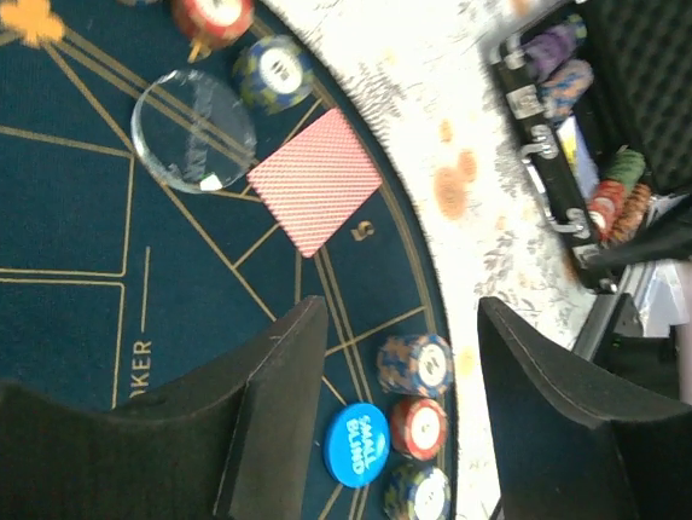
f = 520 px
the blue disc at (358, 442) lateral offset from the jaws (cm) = left 3.2
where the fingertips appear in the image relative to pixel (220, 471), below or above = above
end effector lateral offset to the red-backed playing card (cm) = left 6.0
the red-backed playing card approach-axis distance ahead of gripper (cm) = 16.0
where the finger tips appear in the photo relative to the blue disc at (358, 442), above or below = above
